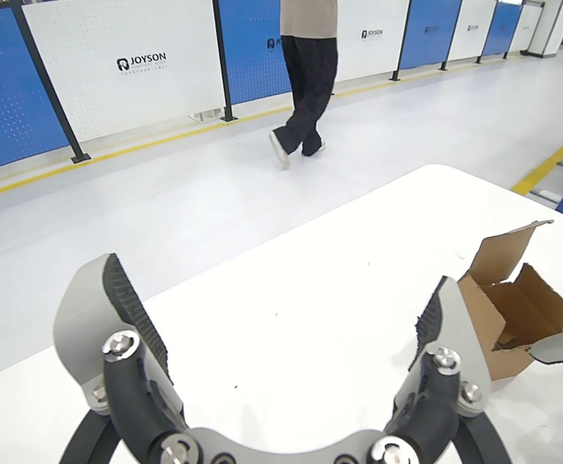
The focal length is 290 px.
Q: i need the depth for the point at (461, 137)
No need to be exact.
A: about 2.7 m
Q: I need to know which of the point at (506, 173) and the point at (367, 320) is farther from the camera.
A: the point at (506, 173)
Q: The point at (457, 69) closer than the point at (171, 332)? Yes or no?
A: no
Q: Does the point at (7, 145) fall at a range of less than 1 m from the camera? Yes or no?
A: no
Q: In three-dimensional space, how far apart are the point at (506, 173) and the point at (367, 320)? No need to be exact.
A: about 2.4 m
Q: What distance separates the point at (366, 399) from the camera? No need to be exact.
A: about 0.3 m
